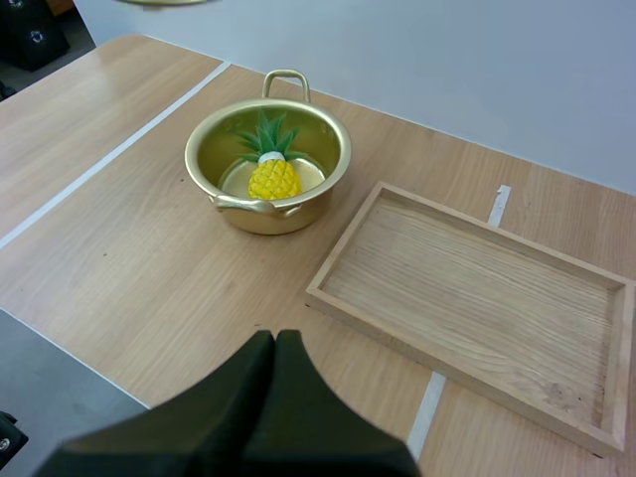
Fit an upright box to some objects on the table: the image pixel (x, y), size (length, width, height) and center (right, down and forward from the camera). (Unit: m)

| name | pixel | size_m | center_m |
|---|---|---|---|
| gold metal pot | [212, 148] | [0.165, 0.157, 0.089] | [-0.051, -0.077, 0.407] |

